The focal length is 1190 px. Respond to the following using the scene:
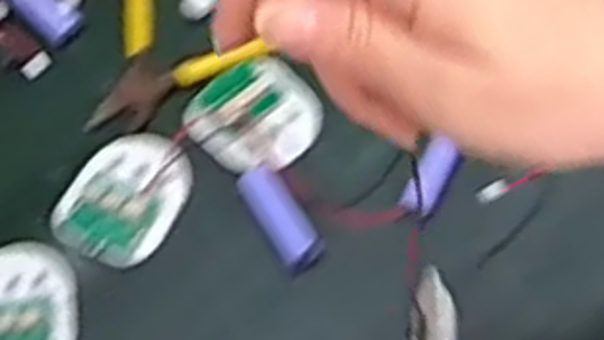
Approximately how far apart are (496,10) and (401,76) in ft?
0.095

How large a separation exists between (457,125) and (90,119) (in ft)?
0.996

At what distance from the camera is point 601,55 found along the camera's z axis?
31.3 cm

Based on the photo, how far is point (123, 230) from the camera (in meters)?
0.531

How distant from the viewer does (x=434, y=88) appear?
0.995 feet

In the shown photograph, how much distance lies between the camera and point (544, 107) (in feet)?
0.995

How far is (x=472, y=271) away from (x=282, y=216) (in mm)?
89

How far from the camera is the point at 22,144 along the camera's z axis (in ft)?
1.880

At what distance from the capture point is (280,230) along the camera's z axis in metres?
0.524

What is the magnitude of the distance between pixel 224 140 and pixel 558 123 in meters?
0.269

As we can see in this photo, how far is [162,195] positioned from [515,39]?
10.70 inches

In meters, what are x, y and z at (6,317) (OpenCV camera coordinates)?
(-0.126, 0.063, 0.515)

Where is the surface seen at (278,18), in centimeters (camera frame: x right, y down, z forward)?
(-0.6, -3.8, 30.5)

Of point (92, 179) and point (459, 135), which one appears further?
point (92, 179)

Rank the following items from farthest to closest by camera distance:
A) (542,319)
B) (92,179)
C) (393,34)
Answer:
(92,179)
(542,319)
(393,34)

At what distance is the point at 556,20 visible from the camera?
308mm

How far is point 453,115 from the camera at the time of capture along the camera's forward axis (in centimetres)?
30.4

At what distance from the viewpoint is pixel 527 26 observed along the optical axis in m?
0.302

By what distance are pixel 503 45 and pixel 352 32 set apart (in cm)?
3.9

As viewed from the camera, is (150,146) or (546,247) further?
(150,146)

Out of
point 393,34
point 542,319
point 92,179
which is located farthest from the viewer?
point 92,179

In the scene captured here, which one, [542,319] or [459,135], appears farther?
[542,319]

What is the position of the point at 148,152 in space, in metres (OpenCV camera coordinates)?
(-0.071, -0.008, 0.554)
